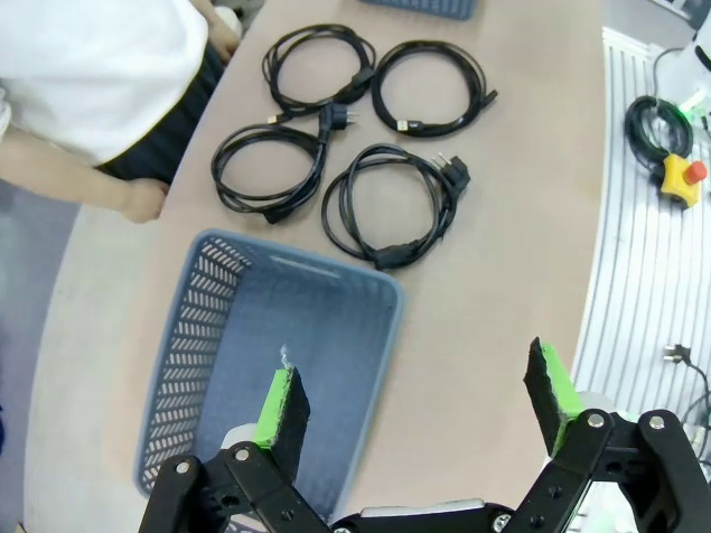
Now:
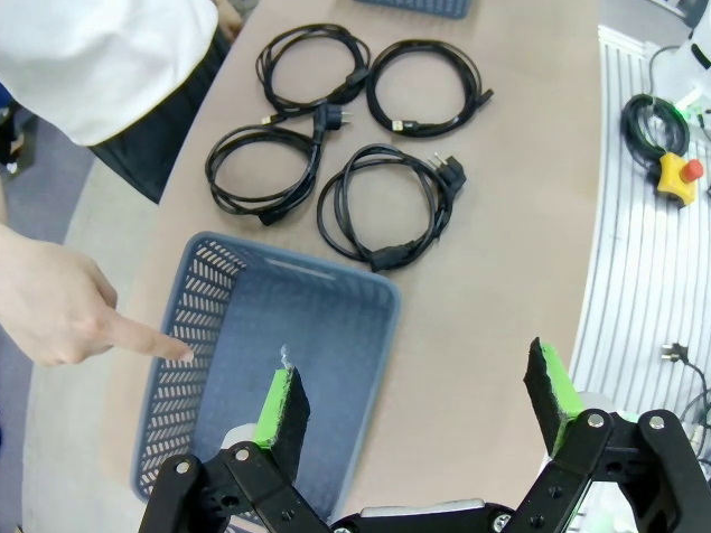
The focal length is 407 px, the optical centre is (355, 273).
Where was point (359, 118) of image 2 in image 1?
[365, 118]
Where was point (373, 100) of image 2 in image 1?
[378, 100]
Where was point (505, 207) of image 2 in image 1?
[509, 207]
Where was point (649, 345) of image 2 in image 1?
[652, 347]
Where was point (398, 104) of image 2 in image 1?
[403, 104]
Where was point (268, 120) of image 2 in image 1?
[274, 119]
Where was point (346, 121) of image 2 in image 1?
[351, 121]
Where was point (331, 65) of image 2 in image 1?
[337, 65]
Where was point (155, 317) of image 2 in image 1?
[159, 313]
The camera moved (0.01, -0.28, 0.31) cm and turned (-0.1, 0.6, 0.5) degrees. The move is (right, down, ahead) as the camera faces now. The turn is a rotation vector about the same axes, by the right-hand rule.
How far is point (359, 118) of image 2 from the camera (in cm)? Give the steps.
In image 1: (365, 118)
Lens distortion: too large to triangulate
Depth ≈ 54.0 cm
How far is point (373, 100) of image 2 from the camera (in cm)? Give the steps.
In image 1: (378, 100)
Lens distortion: too large to triangulate
Depth ≈ 53.2 cm
